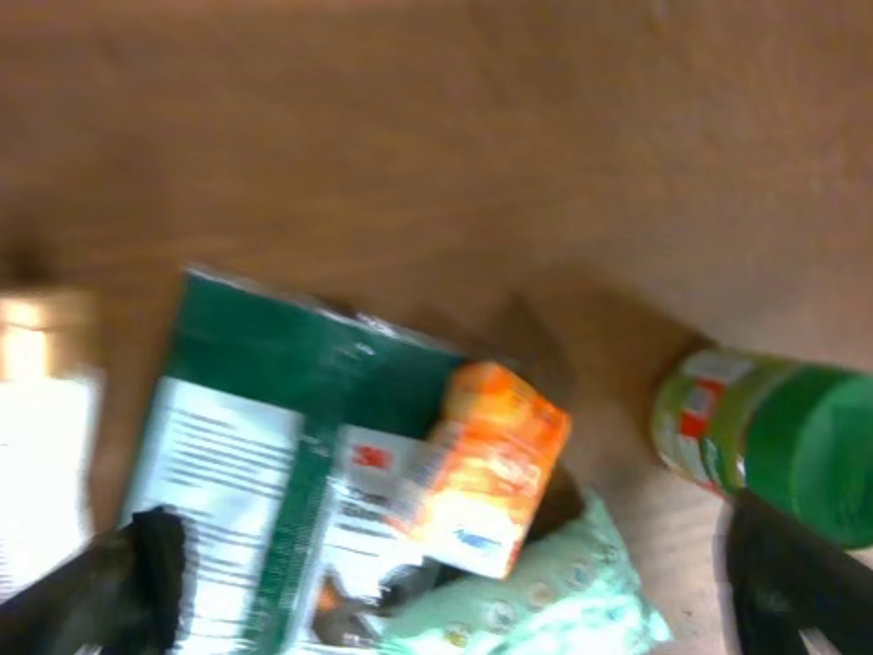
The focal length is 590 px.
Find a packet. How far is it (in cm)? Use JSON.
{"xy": [473, 484], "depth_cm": 22.5}
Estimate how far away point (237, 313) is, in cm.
23.0
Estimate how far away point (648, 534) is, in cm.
29.2
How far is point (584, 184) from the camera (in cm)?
26.7
